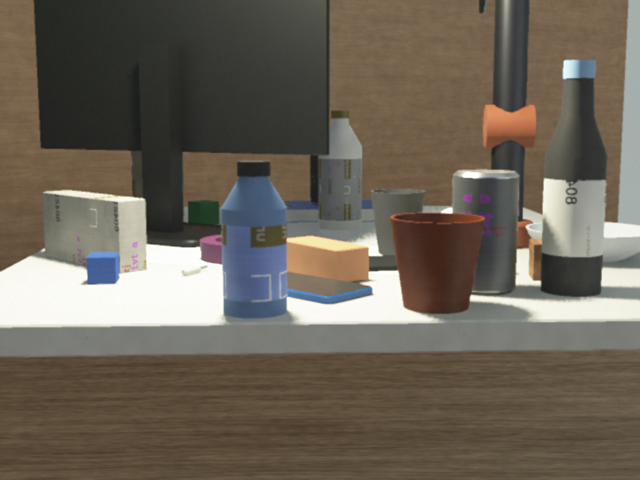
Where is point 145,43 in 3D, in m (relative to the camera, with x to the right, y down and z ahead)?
(-0.257, -0.289, 1.254)

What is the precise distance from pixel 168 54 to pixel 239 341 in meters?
0.60

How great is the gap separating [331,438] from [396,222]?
6.644ft

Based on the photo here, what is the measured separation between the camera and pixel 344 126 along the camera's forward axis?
4.424ft

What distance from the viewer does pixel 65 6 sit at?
1327 millimetres

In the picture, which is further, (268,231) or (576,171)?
(576,171)

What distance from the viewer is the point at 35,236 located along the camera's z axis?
367.2 cm

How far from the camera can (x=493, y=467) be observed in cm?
246.7

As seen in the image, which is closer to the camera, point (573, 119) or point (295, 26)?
point (573, 119)

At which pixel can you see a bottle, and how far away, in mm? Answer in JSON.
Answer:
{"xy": [574, 192], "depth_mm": 830}

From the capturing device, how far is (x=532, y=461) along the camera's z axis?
8.233 feet

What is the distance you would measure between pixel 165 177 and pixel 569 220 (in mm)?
617

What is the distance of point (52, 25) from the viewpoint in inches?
53.01

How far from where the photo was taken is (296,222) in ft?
4.77

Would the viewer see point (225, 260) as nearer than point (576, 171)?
Yes

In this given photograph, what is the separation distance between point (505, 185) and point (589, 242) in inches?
3.95

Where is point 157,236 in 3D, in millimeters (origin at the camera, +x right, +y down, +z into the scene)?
(-229, -5, 1203)

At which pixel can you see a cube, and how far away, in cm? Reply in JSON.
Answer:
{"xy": [103, 268], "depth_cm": 90.6}

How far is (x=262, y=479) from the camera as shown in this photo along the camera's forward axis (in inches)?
93.95
